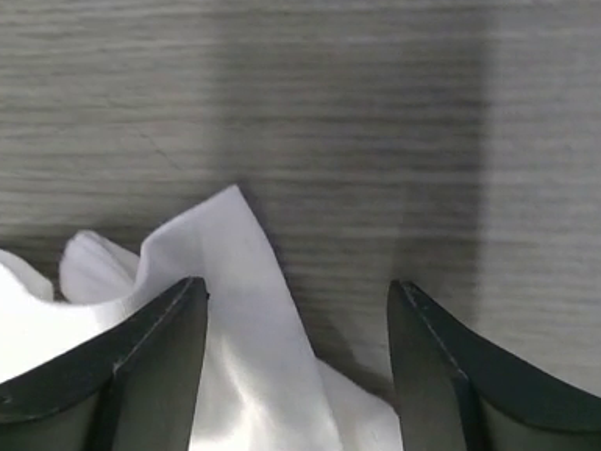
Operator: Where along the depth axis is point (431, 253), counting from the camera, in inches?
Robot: 5.7 inches
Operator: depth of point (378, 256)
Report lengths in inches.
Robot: 5.8 inches
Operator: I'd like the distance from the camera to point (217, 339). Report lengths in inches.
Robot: 6.1 inches
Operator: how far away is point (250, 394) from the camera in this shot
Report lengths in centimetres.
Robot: 15.6 centimetres
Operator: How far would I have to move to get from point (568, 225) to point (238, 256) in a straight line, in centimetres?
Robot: 7.8 centimetres
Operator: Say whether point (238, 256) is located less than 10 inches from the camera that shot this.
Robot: yes
